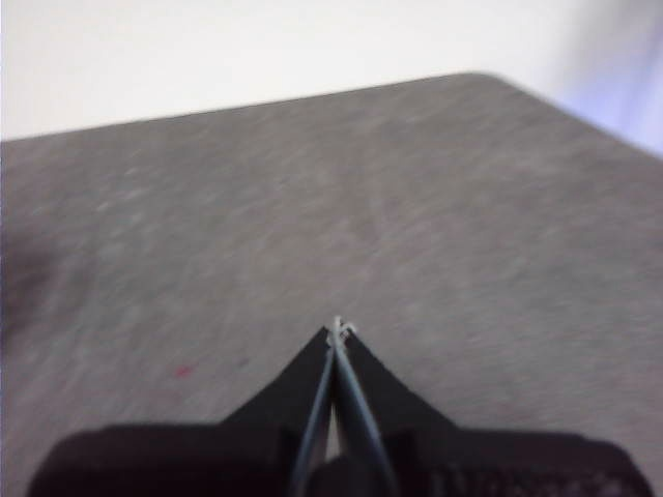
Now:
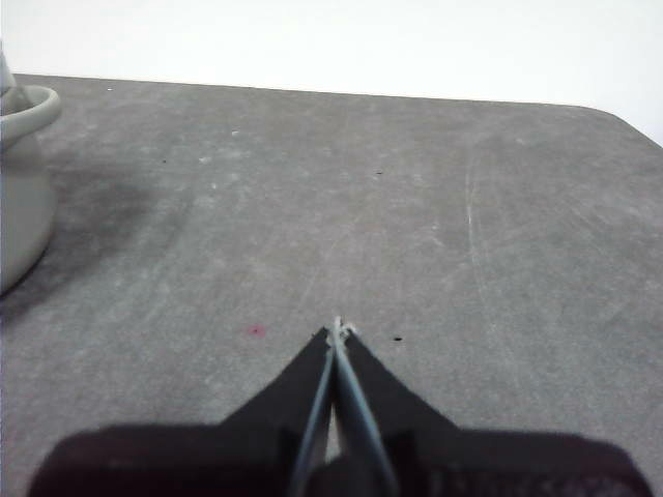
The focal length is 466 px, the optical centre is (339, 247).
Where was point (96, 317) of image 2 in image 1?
[15, 401]
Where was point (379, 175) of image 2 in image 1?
[284, 183]
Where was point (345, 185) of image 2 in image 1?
[252, 201]
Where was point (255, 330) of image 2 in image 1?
[183, 371]
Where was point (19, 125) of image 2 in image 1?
out of view
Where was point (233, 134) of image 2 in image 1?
[128, 173]
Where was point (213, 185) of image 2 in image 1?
[116, 232]
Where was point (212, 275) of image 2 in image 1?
[130, 326]
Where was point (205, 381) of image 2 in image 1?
hidden
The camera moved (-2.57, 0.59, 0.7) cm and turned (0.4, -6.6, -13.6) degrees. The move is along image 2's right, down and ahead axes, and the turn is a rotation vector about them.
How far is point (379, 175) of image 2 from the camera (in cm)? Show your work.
In image 1: (284, 183)
Lens distortion: small
Corrected for the turn = (284, 183) rotated by (-0.4, 6.6, 13.6) degrees = (354, 182)
Shift in x = 354 - 379 = -25 px
Pixels from centre = 354 - 339 = 15 px
Depth = (focal length * move right - pixels from centre * move ahead) / shift = (466 * (-2.57) - 15 * 0.7) / (-25) = (-1197.62 - 10.5) / (-25) = -1208.12 / (-25) = 48.3 cm
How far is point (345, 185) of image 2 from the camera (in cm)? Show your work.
In image 1: (252, 201)
Lens distortion: small
Corrected for the turn = (252, 201) rotated by (-0.4, 6.6, 13.6) degrees = (319, 192)
Shift in x = 319 - 345 = -26 px
Pixels from centre = 319 - 339 = -20 px
Depth = (focal length * move right - pixels from centre * move ahead) / shift = (466 * (-2.57) - (-20) * 0.7) / (-26) = (-1197.62 - (-14)) / (-26) = -1183.62 / (-26) = 45.5 cm
